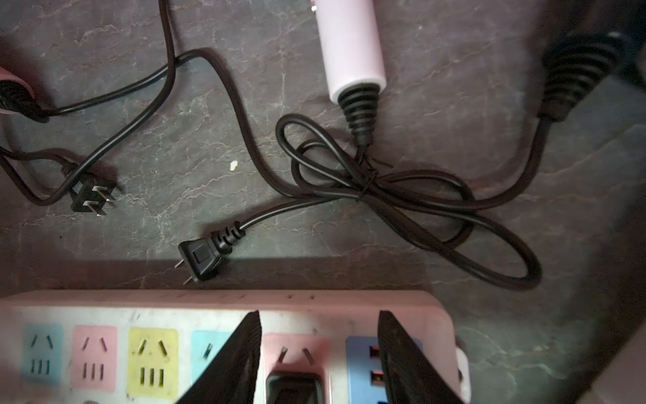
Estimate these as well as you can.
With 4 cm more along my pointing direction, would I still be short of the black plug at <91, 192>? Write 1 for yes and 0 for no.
1

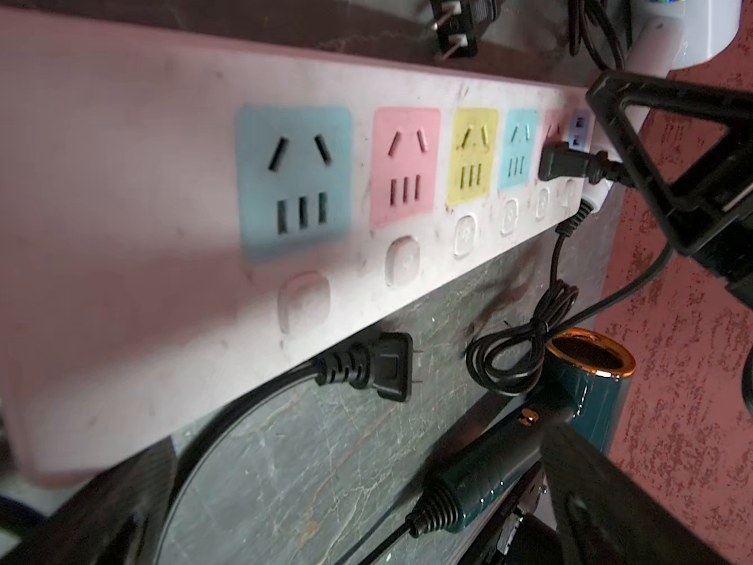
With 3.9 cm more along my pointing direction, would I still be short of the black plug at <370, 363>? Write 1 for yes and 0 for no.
1

